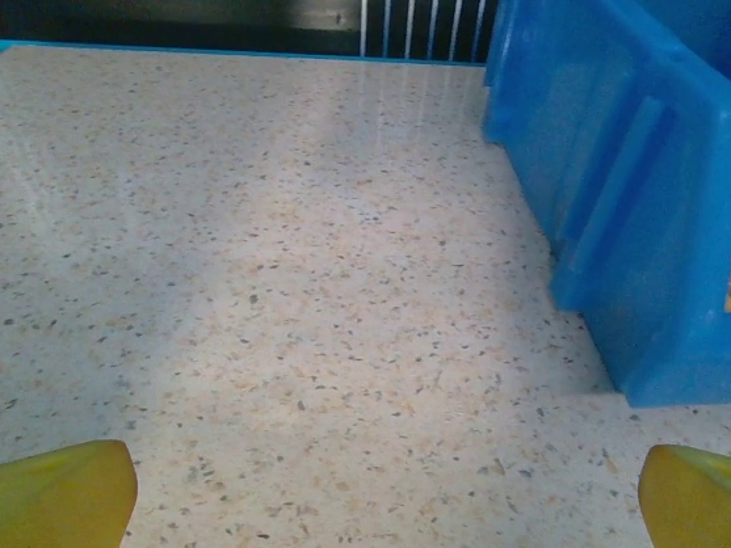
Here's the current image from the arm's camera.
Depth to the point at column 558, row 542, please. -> 158 mm
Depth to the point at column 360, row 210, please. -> 270 mm
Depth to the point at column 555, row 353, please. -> 209 mm
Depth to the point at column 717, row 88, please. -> 132 mm
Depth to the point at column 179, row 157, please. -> 298 mm
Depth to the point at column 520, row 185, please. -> 286 mm
